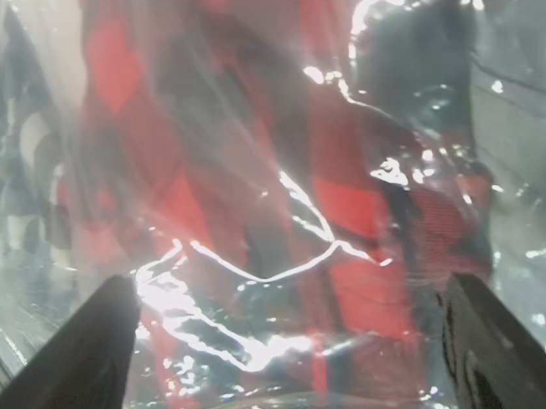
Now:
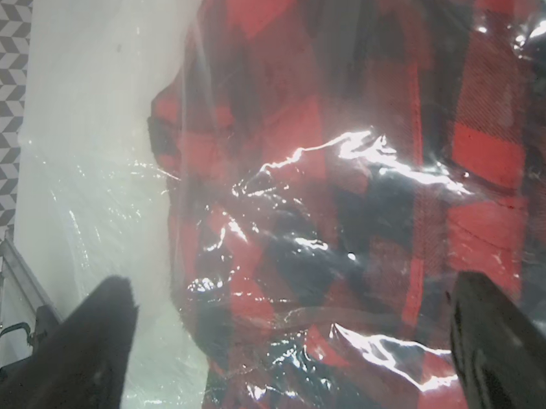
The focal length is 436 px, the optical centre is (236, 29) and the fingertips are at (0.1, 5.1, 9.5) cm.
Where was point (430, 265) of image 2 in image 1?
[326, 335]
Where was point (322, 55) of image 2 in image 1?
[180, 121]
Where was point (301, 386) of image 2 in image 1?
out of view
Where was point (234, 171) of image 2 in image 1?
[126, 260]
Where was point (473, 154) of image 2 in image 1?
[337, 209]
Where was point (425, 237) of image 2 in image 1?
[313, 306]
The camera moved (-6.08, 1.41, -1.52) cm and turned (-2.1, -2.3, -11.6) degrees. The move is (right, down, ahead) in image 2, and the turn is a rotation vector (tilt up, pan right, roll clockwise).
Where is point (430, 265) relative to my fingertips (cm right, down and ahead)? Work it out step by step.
Same point in image 1: (326, 335)
Lens distortion: small
Without the rotation = (326, 335) rotated by (2.1, 2.3, 11.6) degrees = (281, 327)
Disparity in x = 281 - 430 = -149 px
Pixels from centre = 281 - 236 = 45 px
Depth = (focal length * move right - pixels from centre * move ahead) / disparity = (436 * (-6.08) - 45 * (-1.52)) / (-149) = (-2650.88 - (-68.4)) / (-149) = -2582.48 / (-149) = 17.3 cm
Right of the camera ≈ 7.7 cm
Down from the camera ≈ 8.8 cm
Offset = (right, down, depth) - fingertips = (7.7, 8.8, 17.3) - (0.1, 5.1, 9.5) = (7.6, 3.7, 7.8) cm
Between the fingers? no
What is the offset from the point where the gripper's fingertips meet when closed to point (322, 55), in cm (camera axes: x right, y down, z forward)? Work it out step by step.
Same point in image 1: (180, 121)
Lens distortion: small
Without the rotation = (180, 121) rotated by (2.1, 2.3, 11.6) degrees = (182, 93)
Disparity in x = 182 - 322 = -140 px
Pixels from centre = 182 - 236 = -54 px
Depth = (focal length * move right - pixels from centre * move ahead) / disparity = (436 * (-6.08) - (-54) * (-1.52)) / (-140) = (-2650.88 - 82.08) / (-140) = -2732.96 / (-140) = 19.5 cm
Right of the camera = (x - centre x) * depth / focal length = (322 - 236) * 19.5 / 436 = 3.8 cm
Down from the camera = (y - centre y) * depth / focal length = (55 - 29) * 19.5 / 436 = 1.2 cm
Offset = (right, down, depth) - fingertips = (3.8, 1.2, 19.5) - (0.1, 5.1, 9.5) = (3.7, -3.9, 10.0) cm
Between the fingers? no
